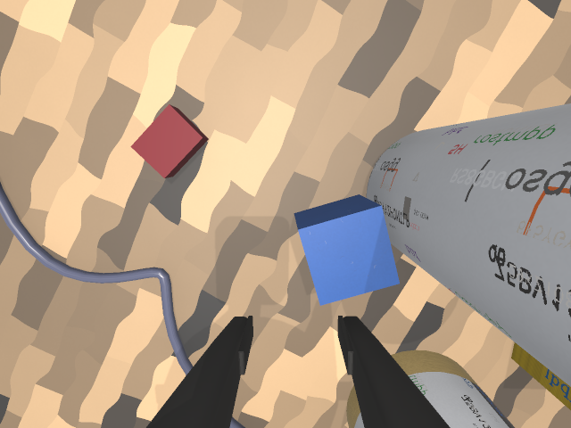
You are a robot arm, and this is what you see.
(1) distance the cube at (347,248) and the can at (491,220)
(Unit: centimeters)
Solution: 5.5cm
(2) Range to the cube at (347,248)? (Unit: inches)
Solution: 4.1in
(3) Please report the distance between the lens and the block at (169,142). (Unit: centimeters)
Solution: 11.6cm
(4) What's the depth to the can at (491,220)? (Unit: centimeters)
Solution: 5.2cm
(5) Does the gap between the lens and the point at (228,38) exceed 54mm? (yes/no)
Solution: yes
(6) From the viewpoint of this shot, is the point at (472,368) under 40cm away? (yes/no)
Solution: yes
